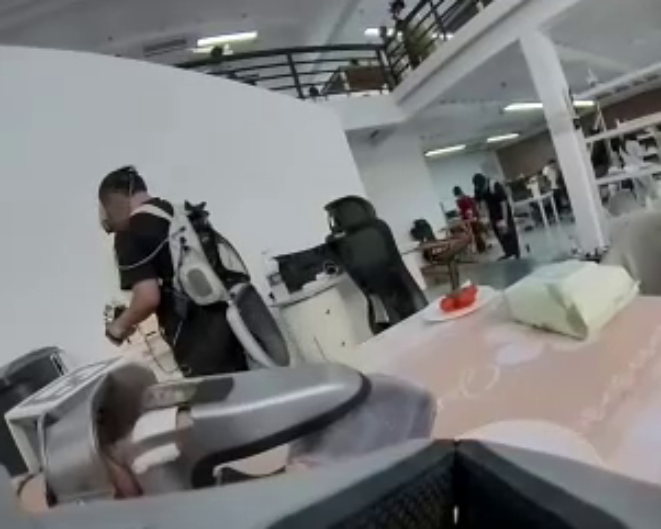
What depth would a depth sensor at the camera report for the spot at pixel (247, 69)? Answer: The spot at pixel (247, 69) sits 385.9 cm from the camera.
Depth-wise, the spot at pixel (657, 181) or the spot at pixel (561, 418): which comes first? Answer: Measured from the camera, the closer of the spot at pixel (657, 181) and the spot at pixel (561, 418) is the spot at pixel (561, 418).
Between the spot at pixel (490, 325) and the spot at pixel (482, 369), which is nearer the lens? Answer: Of the spot at pixel (482, 369) and the spot at pixel (490, 325), the lower depth value goes to the spot at pixel (482, 369).
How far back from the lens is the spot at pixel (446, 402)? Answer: Judging by eye, the spot at pixel (446, 402) is 32.6 cm from the camera.
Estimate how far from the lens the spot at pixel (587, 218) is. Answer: Relative to the camera, the spot at pixel (587, 218) sits at a depth of 236.7 cm.
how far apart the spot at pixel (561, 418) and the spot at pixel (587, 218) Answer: Measured in 3D, the distance from the spot at pixel (561, 418) to the spot at pixel (587, 218) is 306.7 cm.
